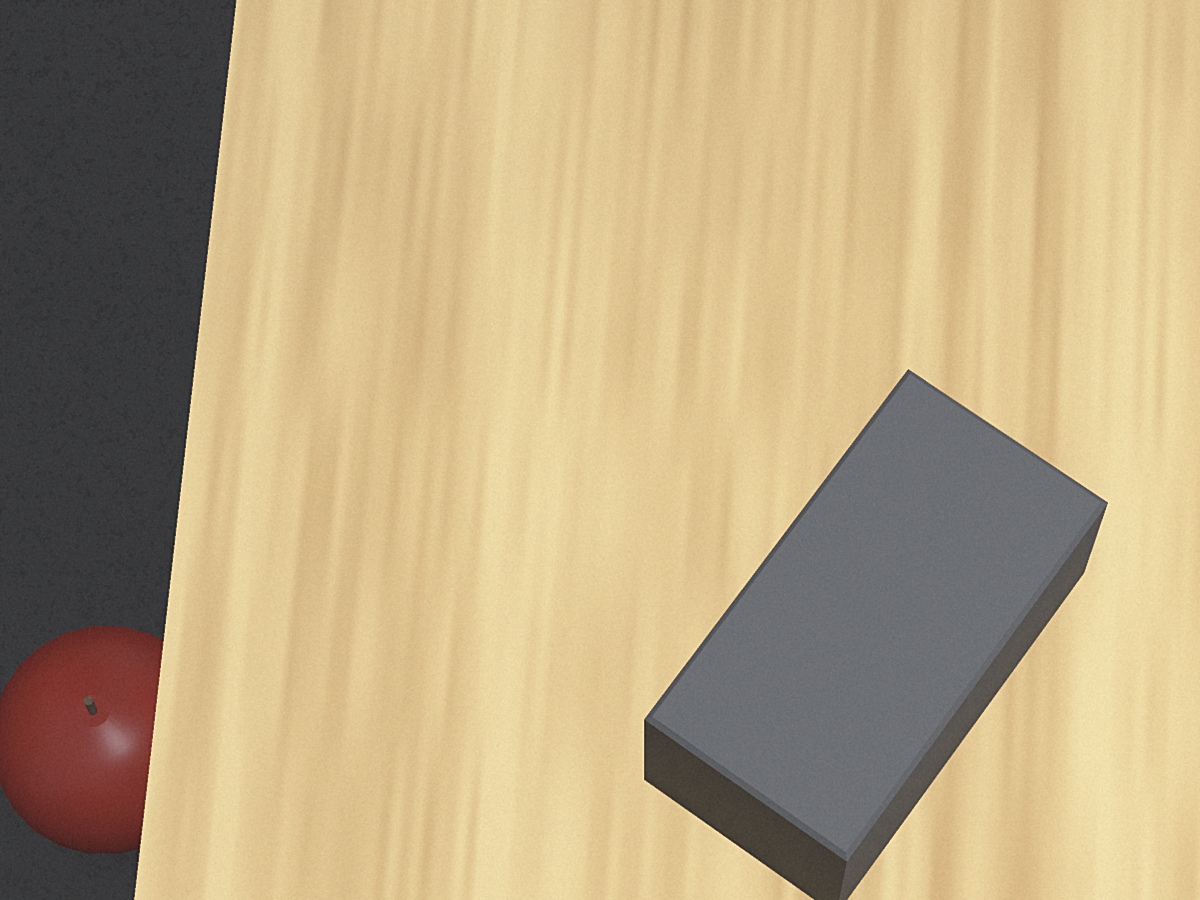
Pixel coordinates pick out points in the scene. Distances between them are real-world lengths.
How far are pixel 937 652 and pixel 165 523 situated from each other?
644mm

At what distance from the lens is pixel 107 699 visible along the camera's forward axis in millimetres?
1090

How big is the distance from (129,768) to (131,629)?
4.5 cm

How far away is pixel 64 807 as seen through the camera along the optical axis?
1.091m

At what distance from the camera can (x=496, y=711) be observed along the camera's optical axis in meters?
0.582

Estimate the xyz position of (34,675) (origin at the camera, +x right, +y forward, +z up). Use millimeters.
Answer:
(-155, 1099, -62)

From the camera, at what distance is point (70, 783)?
1088mm

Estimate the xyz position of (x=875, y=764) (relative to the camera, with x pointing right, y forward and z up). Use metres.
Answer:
(0.037, 0.544, -0.043)

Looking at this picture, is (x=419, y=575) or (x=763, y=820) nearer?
(x=763, y=820)

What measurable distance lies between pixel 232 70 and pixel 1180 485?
0.517ft

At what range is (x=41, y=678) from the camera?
109.7cm

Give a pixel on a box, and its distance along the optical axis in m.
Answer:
[870,640], 0.550 m

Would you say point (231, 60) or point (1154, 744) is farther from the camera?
point (231, 60)

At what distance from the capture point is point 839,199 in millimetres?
608

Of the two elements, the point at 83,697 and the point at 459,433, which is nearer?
the point at 459,433

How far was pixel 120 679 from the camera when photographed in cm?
109.4

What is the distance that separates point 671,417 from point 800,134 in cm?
5.0

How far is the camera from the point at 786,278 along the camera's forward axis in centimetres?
60.4
